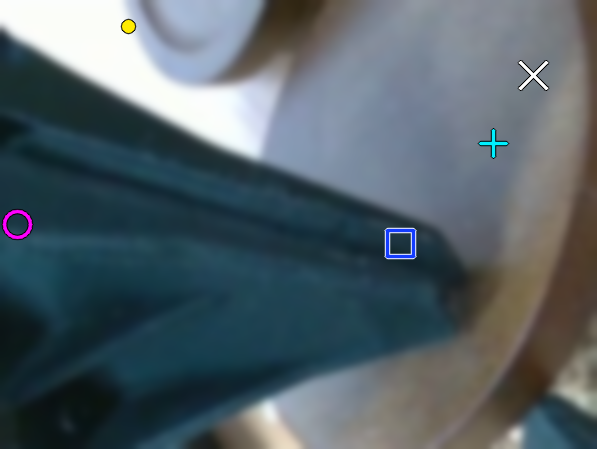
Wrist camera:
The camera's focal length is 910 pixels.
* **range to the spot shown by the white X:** 14.3 centimeters
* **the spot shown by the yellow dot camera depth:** 35.2 centimeters
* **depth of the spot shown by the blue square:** 13.9 centimeters
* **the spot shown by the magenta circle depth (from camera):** 12.7 centimeters
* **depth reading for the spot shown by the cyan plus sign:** 14.8 centimeters
